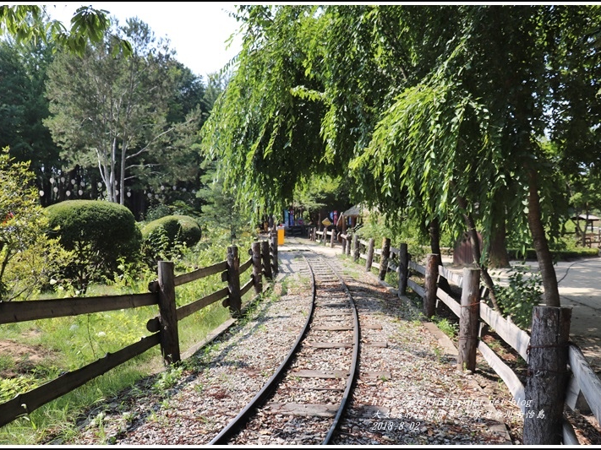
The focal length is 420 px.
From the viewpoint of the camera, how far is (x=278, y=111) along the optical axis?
8.36 meters

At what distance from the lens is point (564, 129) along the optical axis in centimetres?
498

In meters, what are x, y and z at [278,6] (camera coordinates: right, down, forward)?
(-0.44, -4.35, 8.28)

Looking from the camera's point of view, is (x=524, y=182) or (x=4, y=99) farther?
(x=4, y=99)

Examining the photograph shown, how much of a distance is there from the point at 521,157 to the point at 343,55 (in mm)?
3366

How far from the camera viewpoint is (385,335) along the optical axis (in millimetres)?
6627

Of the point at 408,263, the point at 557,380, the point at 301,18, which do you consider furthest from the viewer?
the point at 408,263

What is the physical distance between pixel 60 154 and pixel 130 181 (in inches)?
336

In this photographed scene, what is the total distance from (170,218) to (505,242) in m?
13.8

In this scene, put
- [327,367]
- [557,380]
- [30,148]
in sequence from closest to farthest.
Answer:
[557,380], [327,367], [30,148]

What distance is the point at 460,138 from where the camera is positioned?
4383 mm

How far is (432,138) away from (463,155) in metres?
0.60

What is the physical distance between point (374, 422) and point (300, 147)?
6.49m

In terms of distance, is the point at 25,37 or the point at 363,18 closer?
the point at 25,37

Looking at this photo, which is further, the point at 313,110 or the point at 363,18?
the point at 313,110

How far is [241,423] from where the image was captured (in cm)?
361

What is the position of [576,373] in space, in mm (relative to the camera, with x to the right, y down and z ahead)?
(1838, 990, 2787)

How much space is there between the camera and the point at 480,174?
14.4 feet

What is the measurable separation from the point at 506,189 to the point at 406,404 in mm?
2439

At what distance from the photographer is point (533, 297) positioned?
5.90m

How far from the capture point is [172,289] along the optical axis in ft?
16.6

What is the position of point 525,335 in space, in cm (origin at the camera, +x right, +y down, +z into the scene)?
(190, 94, 354)

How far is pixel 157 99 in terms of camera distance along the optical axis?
2735 centimetres
